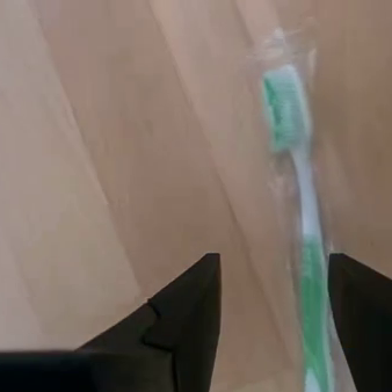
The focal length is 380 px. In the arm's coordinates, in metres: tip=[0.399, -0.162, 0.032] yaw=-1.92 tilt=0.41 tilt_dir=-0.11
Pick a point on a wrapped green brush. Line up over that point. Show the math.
Wrapped green brush: at (312, 278)
Where the gripper would land: (281, 256)
Gap right in the image ≈ 0.013 m
Gap up in the image ≈ -0.008 m
Image right, in the arm's axes = (cos(yaw), sin(yaw)) = (cos(-1.92), sin(-1.92)) = (-0.342, -0.940)
Image up, in the arm's axes = (-sin(yaw), cos(yaw)) = (0.940, -0.342)
Move = gap right × image right + gap up × image up = 0.013 × (-0.342, -0.940) + (-0.008) × (0.940, -0.342) = (-0.012, -0.009) m
Target = tip + move = (0.399, -0.162) + (-0.012, -0.009) = (0.387, -0.171) m
Distance to move = √((-0.012)² + (-0.009)²) = 0.015 m
Already lined up (within 0.02 m)? 0.015 < 0.02, so yes
